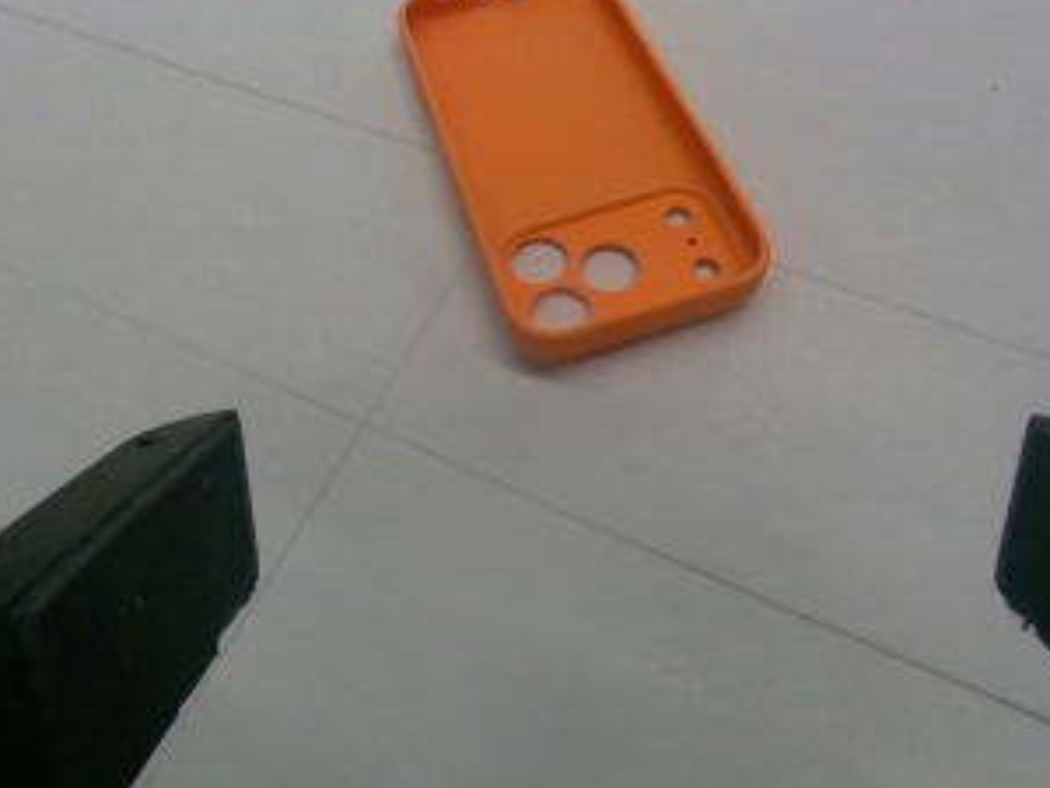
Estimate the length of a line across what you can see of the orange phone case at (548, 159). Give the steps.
Actual size ≈ 7.7 cm
Opposite edges: (462, 191), (686, 110)
Size in pixels = √((686 − 462)² + (191 − 110)²) = 238 px
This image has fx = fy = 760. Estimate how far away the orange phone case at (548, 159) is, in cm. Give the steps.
Distance from the camera = focal length × actual size / size in pixels = 760 × 7.7 / 238 = 24.6 cm
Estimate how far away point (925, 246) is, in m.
0.224
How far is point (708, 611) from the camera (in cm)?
18.1
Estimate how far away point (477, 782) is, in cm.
16.7
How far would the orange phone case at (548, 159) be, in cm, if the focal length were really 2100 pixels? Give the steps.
Distance from the camera = focal length × actual size / size in pixels = 2100 × 7.7 / 238 = 67.9 cm
